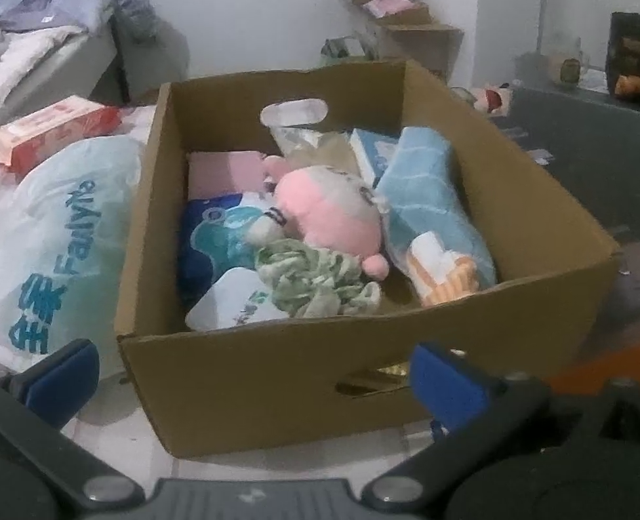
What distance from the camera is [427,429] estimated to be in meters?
0.311

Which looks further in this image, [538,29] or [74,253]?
[538,29]

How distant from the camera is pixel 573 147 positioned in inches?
41.80

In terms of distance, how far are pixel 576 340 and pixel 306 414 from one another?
0.186 metres

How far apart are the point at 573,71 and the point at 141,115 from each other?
3.191 feet

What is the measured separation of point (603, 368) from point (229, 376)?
0.362 meters

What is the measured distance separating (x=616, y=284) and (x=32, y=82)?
1145 millimetres

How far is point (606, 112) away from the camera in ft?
3.194

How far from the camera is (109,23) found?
158.6cm

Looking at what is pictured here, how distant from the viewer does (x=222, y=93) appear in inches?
20.71

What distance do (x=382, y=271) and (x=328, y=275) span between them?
0.089 m

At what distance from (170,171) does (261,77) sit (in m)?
0.182

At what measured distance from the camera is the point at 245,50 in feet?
6.589

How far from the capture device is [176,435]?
272 millimetres

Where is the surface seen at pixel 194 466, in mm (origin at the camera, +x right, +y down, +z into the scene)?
(-77, 135, 289)

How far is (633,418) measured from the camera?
0.247ft

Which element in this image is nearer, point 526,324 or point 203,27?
point 526,324

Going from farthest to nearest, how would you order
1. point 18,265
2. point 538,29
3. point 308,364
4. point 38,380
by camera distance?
1. point 538,29
2. point 18,265
3. point 308,364
4. point 38,380

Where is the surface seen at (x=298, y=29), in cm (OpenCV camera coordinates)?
(-7.4, -101.4, 199.4)

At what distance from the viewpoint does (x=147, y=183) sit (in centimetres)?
32.9

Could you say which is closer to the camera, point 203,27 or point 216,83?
point 216,83

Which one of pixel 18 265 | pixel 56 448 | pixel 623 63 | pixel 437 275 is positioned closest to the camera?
pixel 56 448

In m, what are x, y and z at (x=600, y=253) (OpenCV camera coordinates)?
(0.180, -0.002, 0.277)
